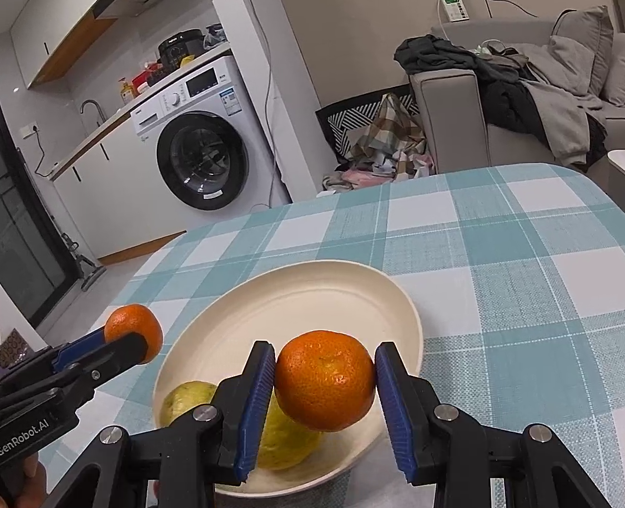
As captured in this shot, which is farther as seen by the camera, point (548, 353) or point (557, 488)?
point (548, 353)

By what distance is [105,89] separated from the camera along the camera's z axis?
2168 mm

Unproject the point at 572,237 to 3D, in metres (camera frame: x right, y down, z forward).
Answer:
(0.240, -0.020, 0.229)

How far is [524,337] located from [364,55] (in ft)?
7.664

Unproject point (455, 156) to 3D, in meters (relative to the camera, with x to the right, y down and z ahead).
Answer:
(0.603, -0.423, 1.239)

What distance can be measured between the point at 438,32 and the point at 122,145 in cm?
216.6

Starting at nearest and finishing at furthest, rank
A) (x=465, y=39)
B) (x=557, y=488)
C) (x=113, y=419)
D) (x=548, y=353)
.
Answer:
(x=557, y=488) < (x=548, y=353) < (x=113, y=419) < (x=465, y=39)

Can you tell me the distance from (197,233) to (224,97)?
1.124m

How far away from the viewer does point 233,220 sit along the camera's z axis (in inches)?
21.78

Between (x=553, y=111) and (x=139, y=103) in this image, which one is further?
(x=139, y=103)

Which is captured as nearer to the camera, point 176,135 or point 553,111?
point 553,111

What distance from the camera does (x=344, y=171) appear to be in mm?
2129

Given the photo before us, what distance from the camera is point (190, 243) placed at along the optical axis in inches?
21.20

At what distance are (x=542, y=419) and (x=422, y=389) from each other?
0.114 meters

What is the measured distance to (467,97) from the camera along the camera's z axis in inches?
41.82

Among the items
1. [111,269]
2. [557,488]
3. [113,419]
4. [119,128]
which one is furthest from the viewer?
[111,269]

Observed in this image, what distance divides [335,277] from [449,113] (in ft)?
3.811

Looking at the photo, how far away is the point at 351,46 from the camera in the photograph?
194.8cm

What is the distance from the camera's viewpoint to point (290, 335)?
0.828 feet

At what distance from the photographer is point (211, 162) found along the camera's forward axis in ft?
5.720

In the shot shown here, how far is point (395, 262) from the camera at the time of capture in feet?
0.958

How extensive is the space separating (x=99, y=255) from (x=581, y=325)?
3264 mm

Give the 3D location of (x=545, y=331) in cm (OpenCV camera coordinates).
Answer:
(15.6, 5.0, 17.1)
